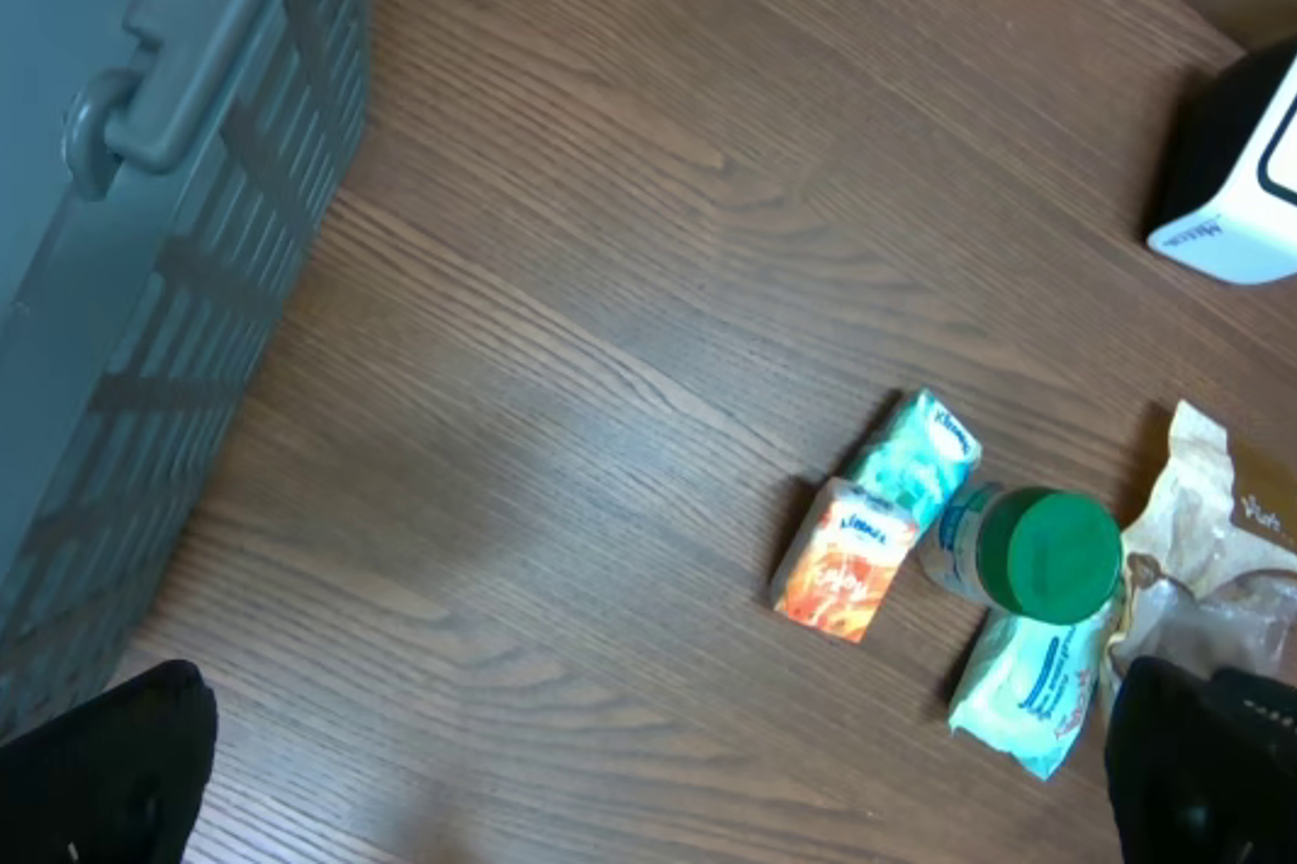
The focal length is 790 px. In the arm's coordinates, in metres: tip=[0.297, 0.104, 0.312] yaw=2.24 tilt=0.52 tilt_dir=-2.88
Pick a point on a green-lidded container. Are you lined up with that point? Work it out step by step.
Green-lidded container: at (1018, 548)
Spot straight below the gripper: (495, 501)
Offset right in the picture ≈ 0.242 m
Offset up in the picture ≈ -0.016 m
Picture right, in the arm's axes = (cos(yaw), sin(yaw)) = (cos(2.24), sin(2.24)) = (-0.620, 0.784)
Picture up, in the arm's axes = (-sin(yaw), cos(yaw)) = (-0.784, -0.620)
Move = offset right · picture right + offset up · picture up = 0.242 · (-0.620, 0.784) + (-0.016) · (-0.784, -0.620) = (-0.137, 0.200) m
Goal = tip + move = (0.297, 0.104) + (-0.137, 0.200) = (0.160, 0.304) m
Distance to move = √((-0.137)² + 0.200²) = 0.242 m
Lined up (within 0.02 m)? 0.242 ≥ 0.02, so no
